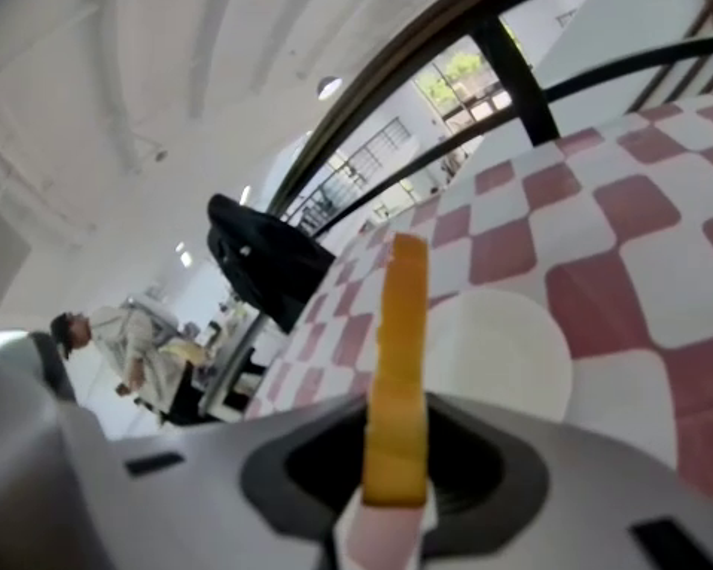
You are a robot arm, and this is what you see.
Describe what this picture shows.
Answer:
A gripper's wide-angle view shows an orange-yellow strip in front of a round white plate on a checked tabletop, with a black draped shape and a person in a cap in the background.
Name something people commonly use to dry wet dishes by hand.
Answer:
a dish towel
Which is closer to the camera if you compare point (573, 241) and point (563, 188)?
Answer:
Point (573, 241).
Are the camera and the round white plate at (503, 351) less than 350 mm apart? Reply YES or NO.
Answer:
YES.
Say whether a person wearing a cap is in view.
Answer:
yes, on the left
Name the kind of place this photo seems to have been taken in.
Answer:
a bright indoor room
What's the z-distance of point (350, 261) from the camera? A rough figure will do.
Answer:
529 mm.
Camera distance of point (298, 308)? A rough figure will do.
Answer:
786 mm.
